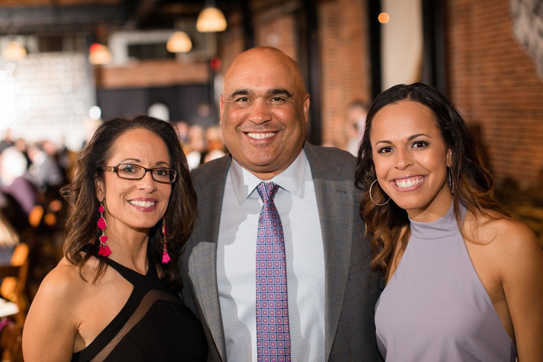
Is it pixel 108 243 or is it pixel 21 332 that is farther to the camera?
pixel 21 332

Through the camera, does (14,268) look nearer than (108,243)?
No

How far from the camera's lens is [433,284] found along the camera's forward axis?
187 cm

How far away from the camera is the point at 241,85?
226 centimetres

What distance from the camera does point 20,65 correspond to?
16484 millimetres

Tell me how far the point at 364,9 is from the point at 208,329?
6.97 m

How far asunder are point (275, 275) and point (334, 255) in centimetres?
22

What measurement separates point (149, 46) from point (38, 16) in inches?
177

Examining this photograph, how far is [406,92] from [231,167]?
790 mm

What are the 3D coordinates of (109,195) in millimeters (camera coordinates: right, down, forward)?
(-553, 51, 2010)

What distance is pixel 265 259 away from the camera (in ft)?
7.00

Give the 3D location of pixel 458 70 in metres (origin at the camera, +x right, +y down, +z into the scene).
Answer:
(2.01, -1.19, 6.34)

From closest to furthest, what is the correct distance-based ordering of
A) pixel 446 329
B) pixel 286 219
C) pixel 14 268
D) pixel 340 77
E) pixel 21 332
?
1. pixel 446 329
2. pixel 286 219
3. pixel 21 332
4. pixel 14 268
5. pixel 340 77

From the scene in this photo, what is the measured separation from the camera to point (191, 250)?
2.22 m

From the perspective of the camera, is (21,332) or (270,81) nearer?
(270,81)

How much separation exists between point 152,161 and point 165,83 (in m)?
17.7

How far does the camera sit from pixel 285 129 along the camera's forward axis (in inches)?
88.6

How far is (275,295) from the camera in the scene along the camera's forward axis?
2.09 m

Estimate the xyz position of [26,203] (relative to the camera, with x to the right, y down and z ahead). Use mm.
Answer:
(-2939, 273, 7070)

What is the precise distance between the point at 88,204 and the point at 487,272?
1.31 meters

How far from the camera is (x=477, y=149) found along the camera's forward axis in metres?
1.94

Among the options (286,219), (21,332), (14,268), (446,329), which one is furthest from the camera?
(14,268)

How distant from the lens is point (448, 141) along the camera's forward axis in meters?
1.90
